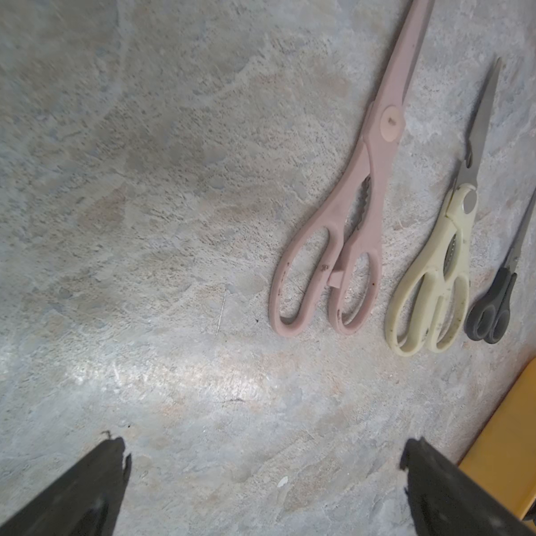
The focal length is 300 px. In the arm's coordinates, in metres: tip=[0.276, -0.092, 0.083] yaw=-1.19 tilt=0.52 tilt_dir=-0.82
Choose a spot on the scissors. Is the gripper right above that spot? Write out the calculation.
Scissors: at (383, 125)
Spot straight below the gripper: (202, 348)
Offset right in the picture ≈ 0.103 m
Offset up in the picture ≈ 0.104 m
Picture right, in the arm's axes = (cos(yaw), sin(yaw)) = (cos(-1.19), sin(-1.19)) = (0.372, -0.928)
Picture up, in the arm's axes = (-sin(yaw), cos(yaw)) = (0.928, 0.372)
Move = offset right × picture right + offset up × picture up = 0.103 × (0.372, -0.928) + 0.104 × (0.928, 0.372) = (0.135, -0.057) m
Goal = tip + move = (0.276, -0.092) + (0.135, -0.057) = (0.411, -0.149) m
Distance to move = √(0.135² + (-0.057)²) = 0.147 m
Lined up (within 0.02 m)? 0.147 ≥ 0.02, so no
